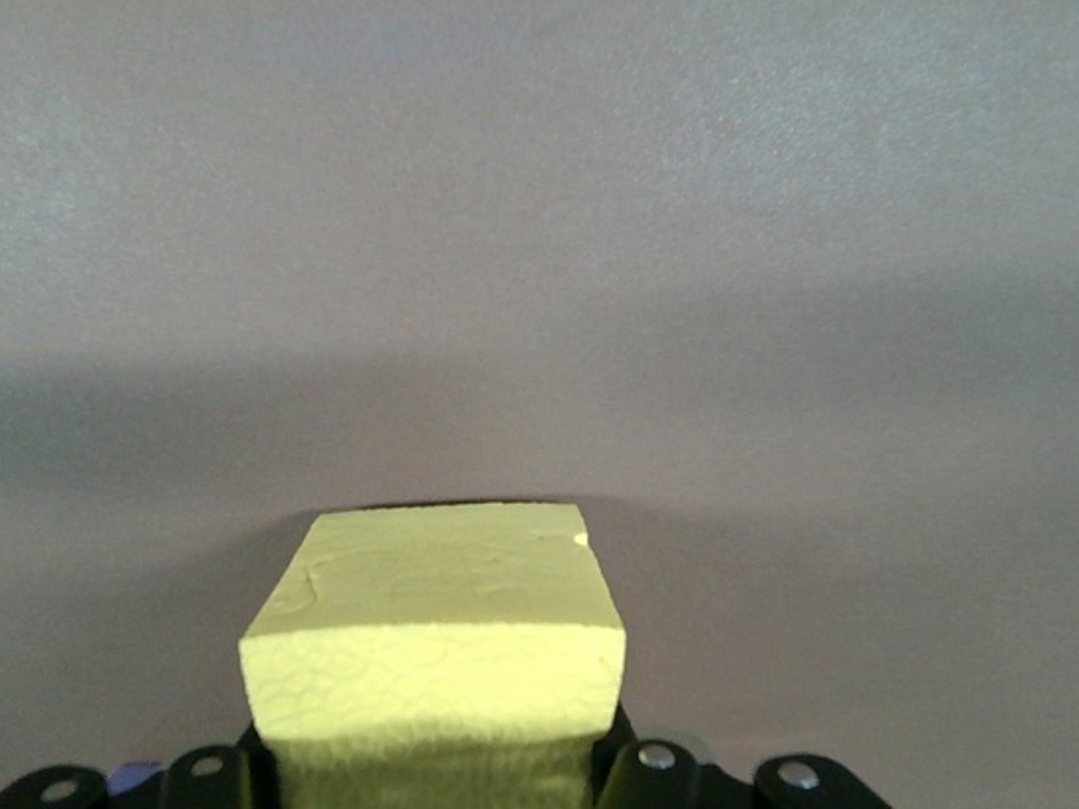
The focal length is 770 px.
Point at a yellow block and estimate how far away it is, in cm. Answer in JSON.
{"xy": [431, 657], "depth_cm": 11.5}
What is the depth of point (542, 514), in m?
0.170
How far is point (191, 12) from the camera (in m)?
0.165
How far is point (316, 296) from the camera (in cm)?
17.6
